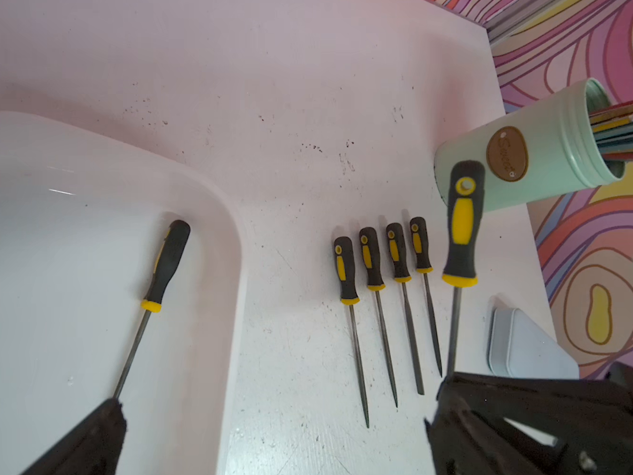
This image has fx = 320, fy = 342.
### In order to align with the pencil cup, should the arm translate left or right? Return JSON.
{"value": "right"}

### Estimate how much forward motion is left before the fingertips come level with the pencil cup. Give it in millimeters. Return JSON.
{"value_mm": 274}

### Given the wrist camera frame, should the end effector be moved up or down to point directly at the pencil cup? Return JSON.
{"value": "up"}

